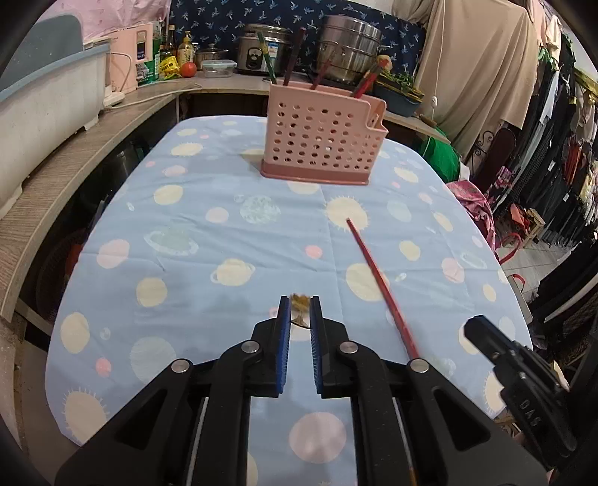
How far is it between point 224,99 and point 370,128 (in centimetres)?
66.3

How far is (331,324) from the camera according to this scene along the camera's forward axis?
0.319ft

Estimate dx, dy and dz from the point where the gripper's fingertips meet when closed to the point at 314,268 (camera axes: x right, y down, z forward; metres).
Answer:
(0.017, -0.007, 0.116)

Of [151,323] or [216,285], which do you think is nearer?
[151,323]

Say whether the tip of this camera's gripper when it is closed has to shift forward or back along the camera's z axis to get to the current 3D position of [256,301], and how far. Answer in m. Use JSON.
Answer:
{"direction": "forward", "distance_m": 0.079}

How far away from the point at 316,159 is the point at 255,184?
0.323ft

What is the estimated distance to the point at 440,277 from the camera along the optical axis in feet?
0.882

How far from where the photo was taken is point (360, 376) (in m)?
0.064

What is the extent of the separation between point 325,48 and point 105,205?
96.1 centimetres

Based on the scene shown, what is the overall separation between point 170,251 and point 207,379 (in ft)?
0.648

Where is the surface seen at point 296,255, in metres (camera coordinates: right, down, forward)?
(-0.003, 0.014, 0.254)

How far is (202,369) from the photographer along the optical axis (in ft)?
0.230

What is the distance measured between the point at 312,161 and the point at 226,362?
12.36 inches

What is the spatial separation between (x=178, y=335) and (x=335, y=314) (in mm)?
149

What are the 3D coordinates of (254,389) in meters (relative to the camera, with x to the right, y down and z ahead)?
(-0.015, 0.050, 0.066)

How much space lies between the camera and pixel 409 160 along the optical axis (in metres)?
0.518

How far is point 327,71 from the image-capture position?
77.2 cm

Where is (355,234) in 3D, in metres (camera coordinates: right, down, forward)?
(0.073, -0.011, 0.292)

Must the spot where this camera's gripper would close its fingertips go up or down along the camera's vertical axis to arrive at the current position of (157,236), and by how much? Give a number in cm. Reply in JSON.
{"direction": "up", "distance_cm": 4.1}

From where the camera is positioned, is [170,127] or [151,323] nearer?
[151,323]

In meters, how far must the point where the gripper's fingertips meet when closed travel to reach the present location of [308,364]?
0.085

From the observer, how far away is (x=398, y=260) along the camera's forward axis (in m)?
0.276

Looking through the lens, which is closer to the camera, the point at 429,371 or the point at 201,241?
the point at 429,371

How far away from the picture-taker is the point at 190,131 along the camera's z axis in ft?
1.394

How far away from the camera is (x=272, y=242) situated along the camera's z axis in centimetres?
25.9

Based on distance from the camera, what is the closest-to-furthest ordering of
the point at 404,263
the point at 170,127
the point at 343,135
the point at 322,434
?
the point at 322,434
the point at 404,263
the point at 343,135
the point at 170,127

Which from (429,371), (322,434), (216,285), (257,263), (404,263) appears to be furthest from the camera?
(404,263)
